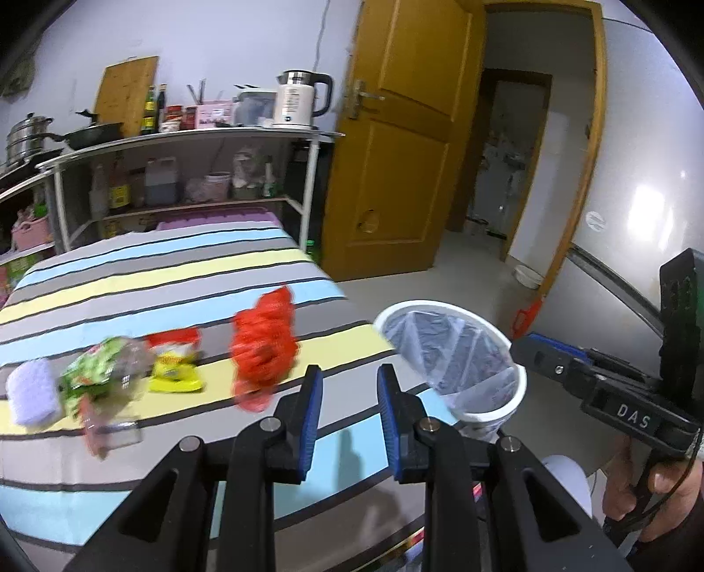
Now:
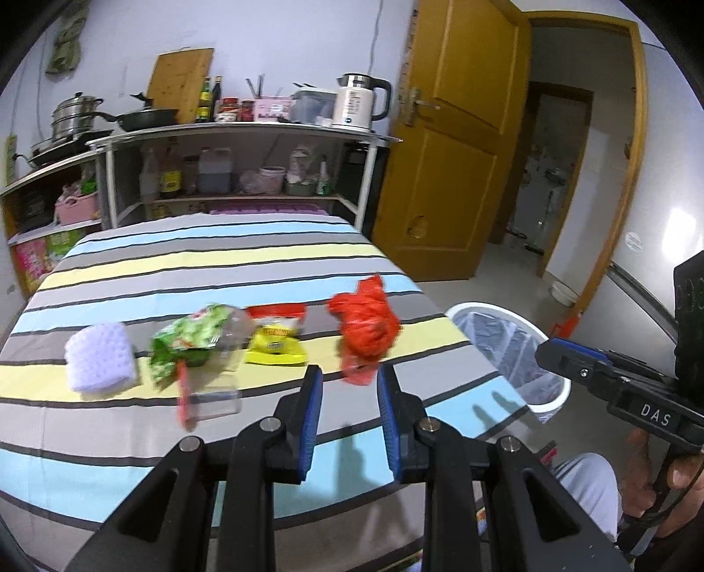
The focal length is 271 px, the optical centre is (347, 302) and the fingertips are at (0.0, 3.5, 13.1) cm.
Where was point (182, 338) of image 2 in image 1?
[83, 373]
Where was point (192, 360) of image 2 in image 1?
[96, 393]
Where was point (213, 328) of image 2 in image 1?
[106, 362]
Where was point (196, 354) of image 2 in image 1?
[94, 388]
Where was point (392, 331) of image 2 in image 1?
[285, 351]
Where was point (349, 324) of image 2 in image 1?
[234, 349]
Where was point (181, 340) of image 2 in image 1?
[80, 376]
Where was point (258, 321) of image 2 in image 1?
[155, 349]
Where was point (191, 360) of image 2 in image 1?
[95, 393]
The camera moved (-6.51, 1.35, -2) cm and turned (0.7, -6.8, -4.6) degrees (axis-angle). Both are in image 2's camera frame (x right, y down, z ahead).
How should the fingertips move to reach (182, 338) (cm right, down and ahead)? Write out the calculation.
In image 1: (83, 373)
Lens distortion: too large to triangulate
Depth ≈ 15.3 cm
Right of the camera ≈ -10.8 cm
Down from the camera ≈ 2.4 cm
From the fingertips = (right, down, depth) - fingertips = (-10.8, 2.4, 15.3) - (0.0, 3.5, 13.1) = (-10.8, -1.1, 2.2) cm
Would closing now pinch that exact spot? no
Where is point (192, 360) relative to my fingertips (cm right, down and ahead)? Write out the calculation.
In image 1: (96, 393)
Lens distortion: too large to triangulate
Depth ≈ 15.9 cm
Right of the camera ≈ -10.5 cm
Down from the camera ≈ 3.9 cm
From the fingertips = (right, down, depth) - fingertips = (-10.5, 3.9, 15.9) - (0.0, 3.5, 13.1) = (-10.5, 0.4, 2.8) cm
Would closing now pinch that exact spot? no
